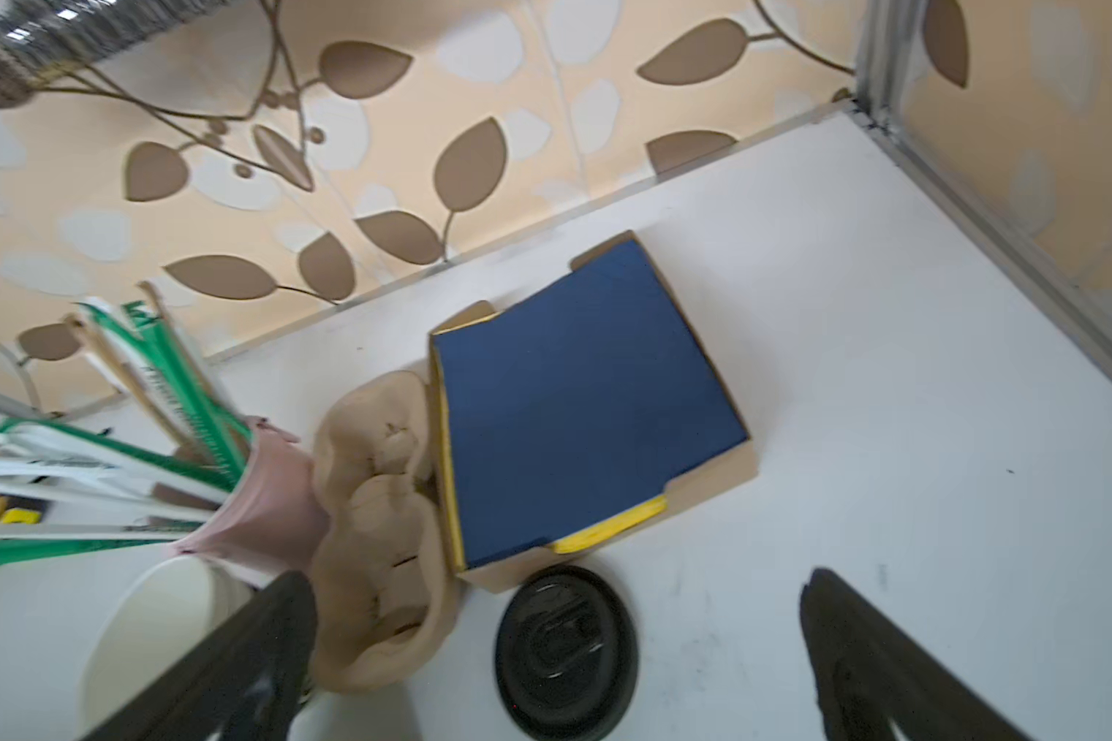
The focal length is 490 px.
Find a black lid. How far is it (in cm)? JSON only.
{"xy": [567, 644], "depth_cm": 29.8}
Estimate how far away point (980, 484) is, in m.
0.291
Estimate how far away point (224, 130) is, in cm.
47.5
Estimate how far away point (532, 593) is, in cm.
32.2
